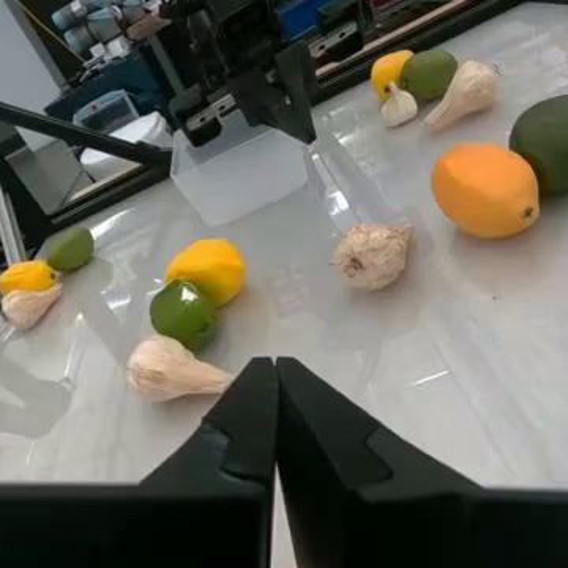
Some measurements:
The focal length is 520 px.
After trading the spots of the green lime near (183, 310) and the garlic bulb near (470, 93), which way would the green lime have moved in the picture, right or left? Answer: right
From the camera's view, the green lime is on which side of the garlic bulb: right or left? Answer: left
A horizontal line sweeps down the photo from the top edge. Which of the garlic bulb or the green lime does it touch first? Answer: the garlic bulb
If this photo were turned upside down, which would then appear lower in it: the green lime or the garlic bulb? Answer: the garlic bulb
